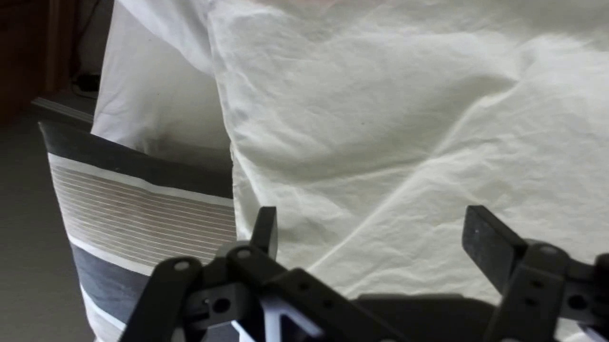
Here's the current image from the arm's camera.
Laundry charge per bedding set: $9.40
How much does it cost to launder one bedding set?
Laundering one bedding set costs $9.40.

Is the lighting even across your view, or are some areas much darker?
Uneven, with a dark left side

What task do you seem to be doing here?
I seem to be handling bedding, perhaps arranging a bed's sheet or pillows.

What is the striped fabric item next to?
The white sheet-like fabric

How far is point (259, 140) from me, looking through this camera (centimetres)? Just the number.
27

